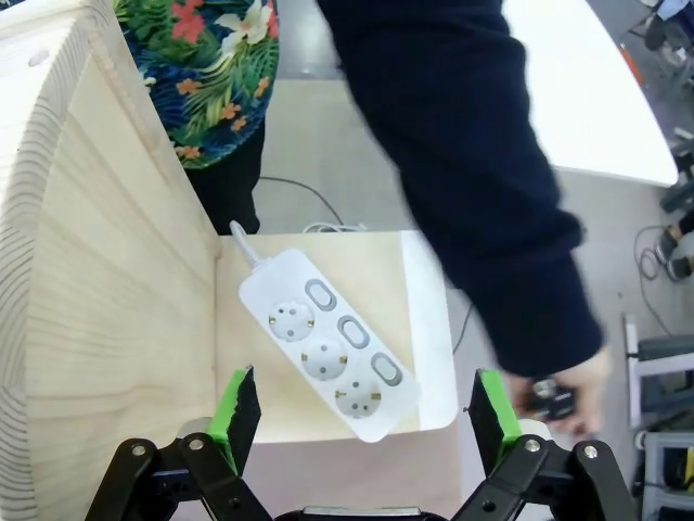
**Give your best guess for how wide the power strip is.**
Best guess: 68 mm.

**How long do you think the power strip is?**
179 mm end to end.

